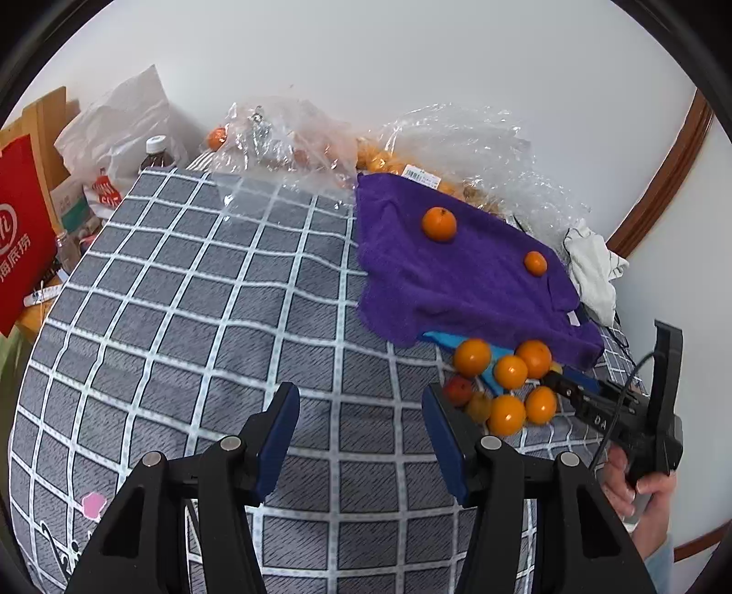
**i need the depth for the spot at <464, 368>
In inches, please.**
The camera is 8.4 in from the spot at <464, 368>.

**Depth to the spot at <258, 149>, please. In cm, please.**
26.1 cm or so.

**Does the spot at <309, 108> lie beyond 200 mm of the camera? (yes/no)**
Yes

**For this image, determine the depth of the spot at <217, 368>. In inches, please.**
Somewhere near 6.2 in.

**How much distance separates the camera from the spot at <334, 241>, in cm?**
25.8 cm from the camera.

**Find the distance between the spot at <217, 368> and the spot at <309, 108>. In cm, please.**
It's about 34.6 cm.

